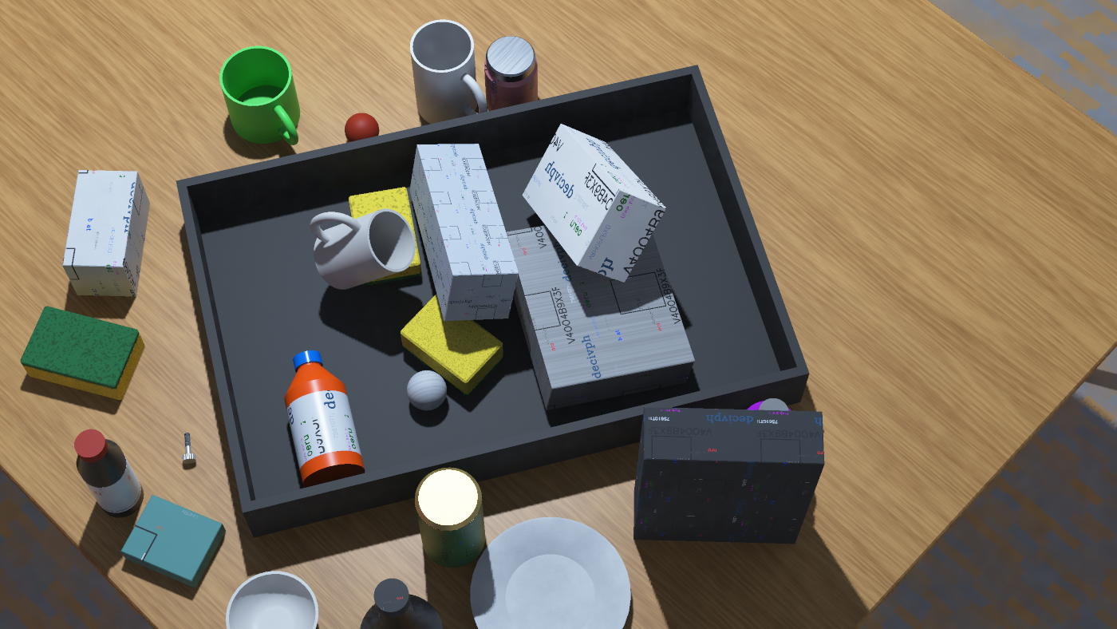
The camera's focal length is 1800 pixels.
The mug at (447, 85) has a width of 0.07 metres.
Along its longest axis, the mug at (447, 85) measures 0.11 metres.
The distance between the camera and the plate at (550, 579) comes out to 1.85 metres.
